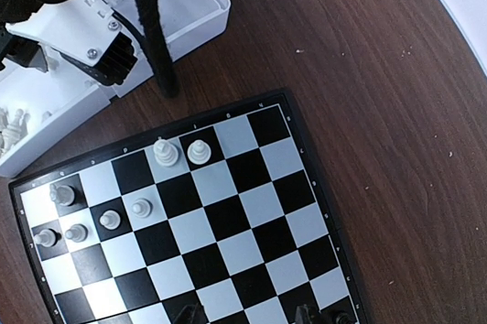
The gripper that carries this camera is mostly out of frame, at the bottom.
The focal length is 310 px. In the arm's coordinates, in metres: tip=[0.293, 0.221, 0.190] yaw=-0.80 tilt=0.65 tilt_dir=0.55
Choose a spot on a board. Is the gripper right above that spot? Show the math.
Board: at (239, 238)
Spot straight below the gripper: (217, 263)
Error right in the picture ≈ 0.018 m
Error up in the picture ≈ 0.021 m
Picture right, in the arm's axes = (cos(yaw), sin(yaw)) = (cos(-0.80), sin(-0.80)) = (0.697, -0.717)
Picture up, in the arm's axes = (-sin(yaw), cos(yaw)) = (0.717, 0.697)
Move = error right × picture right + error up × picture up = 0.018 × (0.697, -0.717) + 0.021 × (0.717, 0.697) = (0.028, 0.002) m
New position = tip + move = (0.293, 0.221) + (0.028, 0.002) = (0.321, 0.223) m
Length of the move = √(0.028² + 0.002²) = 0.028 m
Lined up (within 0.02 m)? 0.028 ≥ 0.02, so no
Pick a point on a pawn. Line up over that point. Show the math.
Pawn: at (77, 233)
Spot straight below the gripper: (217, 263)
Error right in the picture ≈ -0.120 m
Error up in the picture ≈ 0.022 m
Picture right, in the arm's axes = (cos(yaw), sin(yaw)) = (cos(-0.80), sin(-0.80)) = (0.697, -0.717)
Picture up, in the arm's axes = (-sin(yaw), cos(yaw)) = (0.717, 0.697)
Move = error right × picture right + error up × picture up = -0.120 × (0.697, -0.717) + 0.022 × (0.717, 0.697) = (-0.068, 0.101) m
New position = tip + move = (0.293, 0.221) + (-0.068, 0.101) = (0.225, 0.322) m
Length of the move = √((-0.068)² + 0.101²) = 0.122 m
Lined up already (within 0.02 m)? 0.122 ≥ 0.02, so no
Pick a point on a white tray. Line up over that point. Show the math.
White tray: at (195, 7)
Spot straight below the gripper: (217, 263)
Error right in the picture ≈ -0.026 m
Error up in the picture ≈ 0.253 m
Picture right, in the arm's axes = (cos(yaw), sin(yaw)) = (cos(-0.80), sin(-0.80)) = (0.697, -0.717)
Picture up, in the arm's axes = (-sin(yaw), cos(yaw)) = (0.717, 0.697)
Move = error right × picture right + error up × picture up = -0.026 × (0.697, -0.717) + 0.253 × (0.717, 0.697) = (0.163, 0.195) m
New position = tip + move = (0.293, 0.221) + (0.163, 0.195) = (0.456, 0.416) m
Length of the move = √(0.163² + 0.195²) = 0.254 m
Lined up already (within 0.02 m)? 0.254 ≥ 0.02, so no
